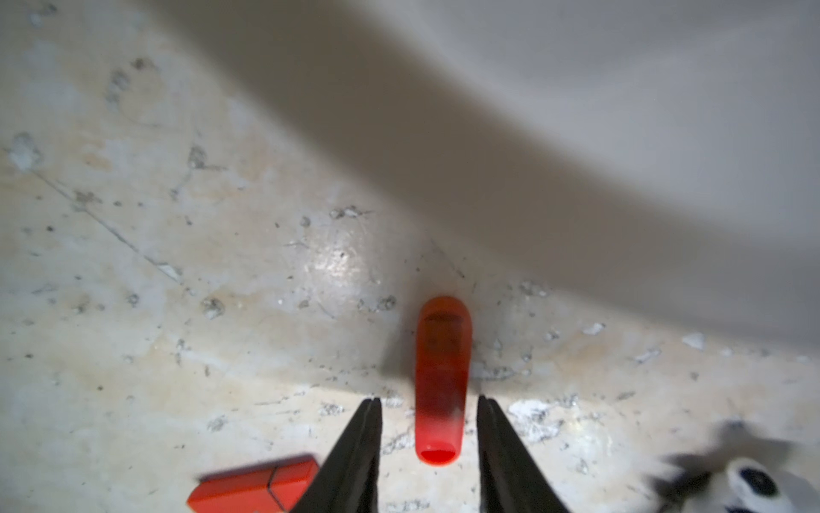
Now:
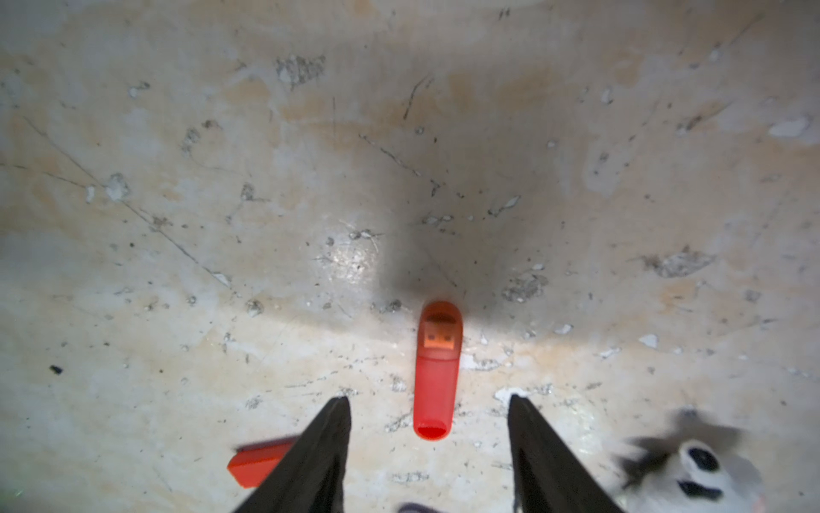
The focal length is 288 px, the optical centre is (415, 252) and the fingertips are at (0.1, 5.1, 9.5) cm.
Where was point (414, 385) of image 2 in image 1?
[414, 400]
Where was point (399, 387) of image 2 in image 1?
[394, 402]
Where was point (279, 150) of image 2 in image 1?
[235, 99]
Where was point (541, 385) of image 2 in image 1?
[564, 396]
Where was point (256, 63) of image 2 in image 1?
out of view
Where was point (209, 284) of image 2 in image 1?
[153, 279]
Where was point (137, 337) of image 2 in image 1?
[67, 347]
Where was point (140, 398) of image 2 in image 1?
[77, 421]
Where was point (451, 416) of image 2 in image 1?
[461, 437]
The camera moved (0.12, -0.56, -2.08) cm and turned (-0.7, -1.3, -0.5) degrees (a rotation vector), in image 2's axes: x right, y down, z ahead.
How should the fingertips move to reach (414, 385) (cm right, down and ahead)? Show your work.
Match in image 1: (414, 400)
Lens distortion: small
Without the rotation = (414, 400) rotated by (0.7, 1.3, 0.5) degrees = (419, 396)
Shift in y = 396 - 385 = 11 px
Pixels from centre = 396 - 252 = 144 px
Depth = (focal length · move down - pixels from centre · move ahead) / shift = (288 · (-0.56) - 144 · (-2.08)) / 11 = (-161.28 - (-299.52)) / 11 = 138.24 / 11 = 12.6 cm
Right of the camera ≈ 0.0 cm
Down from the camera ≈ 5.4 cm
From the fingertips = (right, down, depth) - fingertips = (0.0, 5.4, 12.6) - (0.1, 5.1, 9.5) = (-0.1, 0.3, 3.1) cm
Between the fingers? no
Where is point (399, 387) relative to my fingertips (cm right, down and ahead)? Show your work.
Match in image 1: (394, 402)
Lens distortion: small, but non-square pixels can throw off triangulation
Depth by eye ≈ 12.7 cm
Right of the camera ≈ -0.7 cm
Down from the camera ≈ 5.5 cm
From the fingertips = (right, down, depth) - fingertips = (-0.7, 5.5, 12.7) - (0.1, 5.1, 9.5) = (-0.8, 0.4, 3.2) cm
Between the fingers? no
